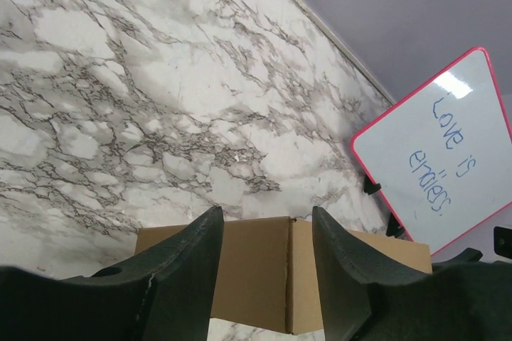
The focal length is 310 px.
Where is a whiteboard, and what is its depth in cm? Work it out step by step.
Position in the image: (434, 150)
Opposite edges: (383, 196), (506, 116)
Size in pixels = √((506 - 383)² + (196 - 116)²) = 147 px
Actual size ≈ 29.6 cm
Depth = focal length · actual size / size in pixels = 310 · 29.6 / 147 = 62.4 cm
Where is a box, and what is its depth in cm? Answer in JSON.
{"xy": [267, 287], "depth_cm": 17.8}
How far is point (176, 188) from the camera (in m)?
0.32
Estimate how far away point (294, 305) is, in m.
0.17
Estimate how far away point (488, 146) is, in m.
0.65
